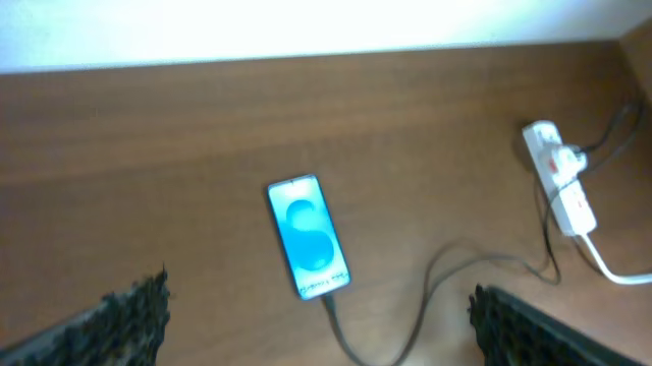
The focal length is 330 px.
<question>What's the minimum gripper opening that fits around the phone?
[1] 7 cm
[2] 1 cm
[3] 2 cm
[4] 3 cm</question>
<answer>[1]</answer>
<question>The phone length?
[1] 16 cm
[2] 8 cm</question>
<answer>[1]</answer>
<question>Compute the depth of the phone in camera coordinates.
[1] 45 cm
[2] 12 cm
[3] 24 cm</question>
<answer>[1]</answer>
